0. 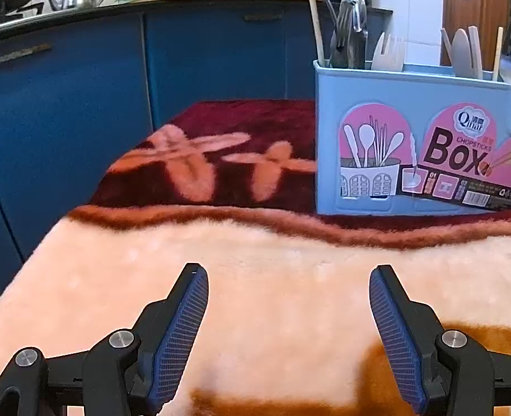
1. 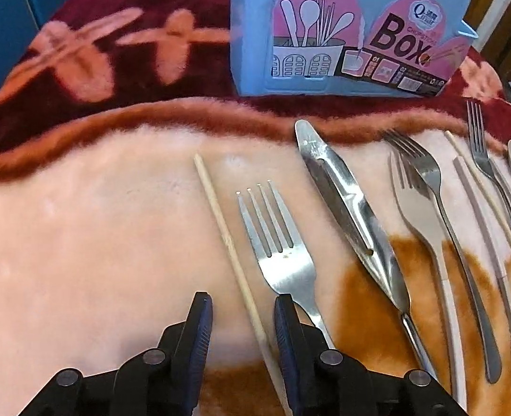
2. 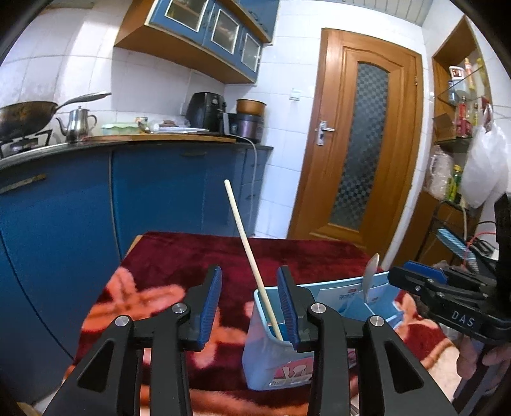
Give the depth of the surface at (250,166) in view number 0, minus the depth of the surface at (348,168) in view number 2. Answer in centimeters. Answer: -91.5 cm
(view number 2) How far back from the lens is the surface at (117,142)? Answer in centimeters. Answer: 41.7 cm
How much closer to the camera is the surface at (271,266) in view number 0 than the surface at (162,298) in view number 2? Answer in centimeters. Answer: 3.9 cm
